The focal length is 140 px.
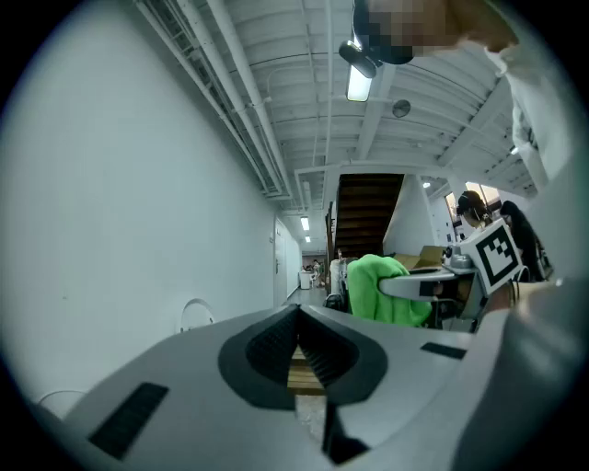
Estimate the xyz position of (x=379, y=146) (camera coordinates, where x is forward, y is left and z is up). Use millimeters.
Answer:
(1588, -1249, 1322)

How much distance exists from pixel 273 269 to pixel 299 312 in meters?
2.64

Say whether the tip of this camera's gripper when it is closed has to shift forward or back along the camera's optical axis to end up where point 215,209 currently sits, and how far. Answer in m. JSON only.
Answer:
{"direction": "forward", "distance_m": 1.040}

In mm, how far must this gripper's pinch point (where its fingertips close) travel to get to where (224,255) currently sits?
1311

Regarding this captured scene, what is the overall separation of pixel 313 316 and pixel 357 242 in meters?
3.33

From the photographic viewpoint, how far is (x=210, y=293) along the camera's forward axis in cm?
98.6

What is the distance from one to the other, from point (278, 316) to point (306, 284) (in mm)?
4997

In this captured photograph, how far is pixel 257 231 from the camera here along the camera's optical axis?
2047 millimetres

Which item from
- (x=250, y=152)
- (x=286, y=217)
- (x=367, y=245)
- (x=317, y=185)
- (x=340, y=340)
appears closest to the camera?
(x=340, y=340)

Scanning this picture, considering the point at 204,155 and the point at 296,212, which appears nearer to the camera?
the point at 204,155

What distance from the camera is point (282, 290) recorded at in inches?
125.28

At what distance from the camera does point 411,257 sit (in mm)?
1523

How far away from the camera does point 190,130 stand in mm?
783

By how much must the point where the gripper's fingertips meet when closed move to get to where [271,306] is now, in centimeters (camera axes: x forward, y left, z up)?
(223.7, 38.2, -118.6)

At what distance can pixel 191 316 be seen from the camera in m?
0.71

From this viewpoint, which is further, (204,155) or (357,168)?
(357,168)

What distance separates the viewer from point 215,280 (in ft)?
3.54

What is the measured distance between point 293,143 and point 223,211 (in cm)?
132.7

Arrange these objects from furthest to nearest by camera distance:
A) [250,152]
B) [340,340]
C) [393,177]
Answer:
[393,177], [250,152], [340,340]

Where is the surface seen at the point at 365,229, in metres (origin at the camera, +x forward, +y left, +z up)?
(2.857, -1.617, 0.198)

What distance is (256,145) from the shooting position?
4.535 ft

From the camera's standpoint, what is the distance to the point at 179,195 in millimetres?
769

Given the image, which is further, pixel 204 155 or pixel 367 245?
pixel 367 245

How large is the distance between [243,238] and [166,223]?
980mm

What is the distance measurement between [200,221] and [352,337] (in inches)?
46.80

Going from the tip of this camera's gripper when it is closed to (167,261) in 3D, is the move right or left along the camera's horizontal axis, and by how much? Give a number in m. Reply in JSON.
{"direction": "left", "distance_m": 0.754}

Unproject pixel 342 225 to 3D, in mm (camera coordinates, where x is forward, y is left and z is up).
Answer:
(2795, -1048, 264)
